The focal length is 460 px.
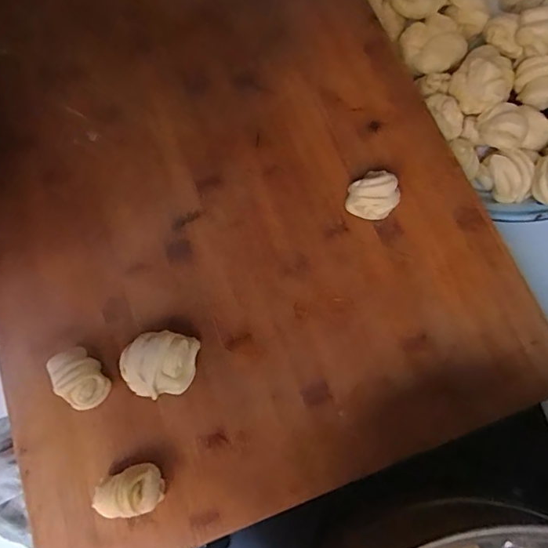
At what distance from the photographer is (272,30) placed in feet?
1.372

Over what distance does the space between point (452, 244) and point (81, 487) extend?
0.332 metres

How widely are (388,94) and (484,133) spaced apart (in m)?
0.093

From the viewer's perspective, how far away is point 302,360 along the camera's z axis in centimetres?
35.0

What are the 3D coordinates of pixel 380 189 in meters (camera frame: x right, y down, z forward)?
(0.082, -0.065, 0.343)

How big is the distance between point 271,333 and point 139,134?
0.696 feet

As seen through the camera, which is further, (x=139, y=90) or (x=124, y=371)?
(x=139, y=90)

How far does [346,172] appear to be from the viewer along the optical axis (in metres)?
0.384

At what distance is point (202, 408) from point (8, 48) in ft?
1.258

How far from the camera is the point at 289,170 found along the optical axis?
0.390m

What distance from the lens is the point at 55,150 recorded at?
41.1 cm

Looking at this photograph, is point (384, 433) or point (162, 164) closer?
point (384, 433)

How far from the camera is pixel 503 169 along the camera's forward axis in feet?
1.313

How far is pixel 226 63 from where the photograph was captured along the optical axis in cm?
41.2

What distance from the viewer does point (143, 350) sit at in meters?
0.329

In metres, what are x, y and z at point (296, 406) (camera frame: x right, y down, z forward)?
(0.017, 0.097, 0.342)

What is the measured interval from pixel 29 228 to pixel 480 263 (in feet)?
1.231

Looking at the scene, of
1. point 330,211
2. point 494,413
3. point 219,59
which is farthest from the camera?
point 219,59

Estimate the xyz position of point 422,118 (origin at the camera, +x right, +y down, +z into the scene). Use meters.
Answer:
(0.129, -0.135, 0.385)

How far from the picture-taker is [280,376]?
1.144 ft

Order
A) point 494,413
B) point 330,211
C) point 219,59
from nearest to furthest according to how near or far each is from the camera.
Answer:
point 494,413
point 330,211
point 219,59

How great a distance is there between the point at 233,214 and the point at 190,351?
0.118 m

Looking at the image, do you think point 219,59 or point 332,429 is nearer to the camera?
point 332,429
